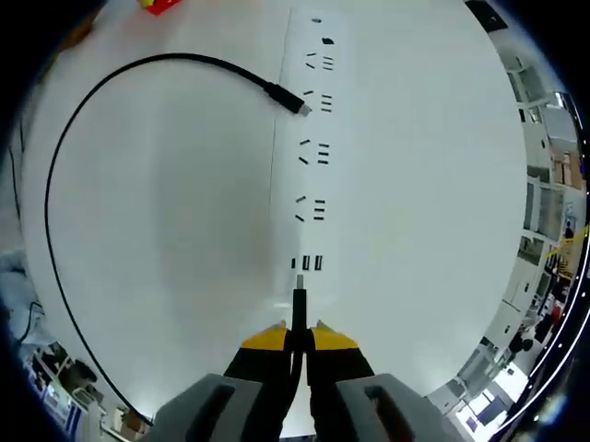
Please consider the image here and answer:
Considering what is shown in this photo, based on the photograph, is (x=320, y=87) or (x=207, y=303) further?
(x=207, y=303)

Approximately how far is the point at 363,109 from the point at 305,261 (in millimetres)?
132

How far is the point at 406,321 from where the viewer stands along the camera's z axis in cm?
19.3

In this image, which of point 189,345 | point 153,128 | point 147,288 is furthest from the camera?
point 189,345

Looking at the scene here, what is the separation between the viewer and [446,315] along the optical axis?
213 millimetres

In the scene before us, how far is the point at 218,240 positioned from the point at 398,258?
157mm

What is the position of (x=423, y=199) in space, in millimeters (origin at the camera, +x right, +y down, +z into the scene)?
(119, -32, 154)

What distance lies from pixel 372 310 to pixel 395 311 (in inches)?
1.30

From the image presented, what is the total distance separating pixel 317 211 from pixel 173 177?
0.363 feet

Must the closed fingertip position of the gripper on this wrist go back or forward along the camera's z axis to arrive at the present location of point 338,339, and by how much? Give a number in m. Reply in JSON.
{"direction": "back", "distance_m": 0.045}

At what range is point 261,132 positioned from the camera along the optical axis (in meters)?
0.121

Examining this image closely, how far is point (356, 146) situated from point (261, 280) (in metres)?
0.127

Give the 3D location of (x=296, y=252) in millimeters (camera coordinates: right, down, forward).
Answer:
(-1, 15, 146)

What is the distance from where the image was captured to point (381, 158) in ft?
0.455

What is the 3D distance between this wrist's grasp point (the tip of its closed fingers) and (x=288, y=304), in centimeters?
3.5

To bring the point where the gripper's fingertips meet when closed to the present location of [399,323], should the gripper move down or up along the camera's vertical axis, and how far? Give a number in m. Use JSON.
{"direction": "down", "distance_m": 0.053}

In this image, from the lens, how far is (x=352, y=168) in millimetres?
137

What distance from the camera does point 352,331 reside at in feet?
0.587

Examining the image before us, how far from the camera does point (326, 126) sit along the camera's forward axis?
12.7 centimetres

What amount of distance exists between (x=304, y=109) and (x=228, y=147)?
6.2 cm

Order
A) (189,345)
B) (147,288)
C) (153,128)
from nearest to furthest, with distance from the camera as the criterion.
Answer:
(153,128) < (147,288) < (189,345)

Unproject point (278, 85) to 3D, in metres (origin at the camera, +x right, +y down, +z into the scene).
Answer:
(-0.013, -0.104, 0.108)

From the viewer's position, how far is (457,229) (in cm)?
17.3

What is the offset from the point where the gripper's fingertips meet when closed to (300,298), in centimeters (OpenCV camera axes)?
(-1.0, -1.5, -1.2)

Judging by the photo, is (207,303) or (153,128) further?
(207,303)

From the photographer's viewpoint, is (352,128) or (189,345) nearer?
(352,128)

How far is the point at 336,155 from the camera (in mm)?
133
